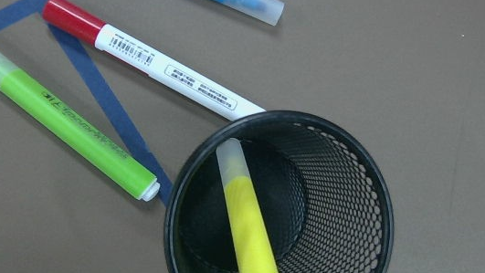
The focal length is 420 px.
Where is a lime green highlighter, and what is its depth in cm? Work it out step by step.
Position in the image: (4, 75)
Edge pixels: (51, 130), (70, 108)
Size in the image = √((70 − 51)² + (130 − 108)²) = 29 px
Actual size ≈ 1.5 cm
Distance = focal length × actual size / size in the image = 420 × 1.5 / 29 = 21.7 cm
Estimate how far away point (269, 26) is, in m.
0.267
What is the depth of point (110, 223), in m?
0.236
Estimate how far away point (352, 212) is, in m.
0.196
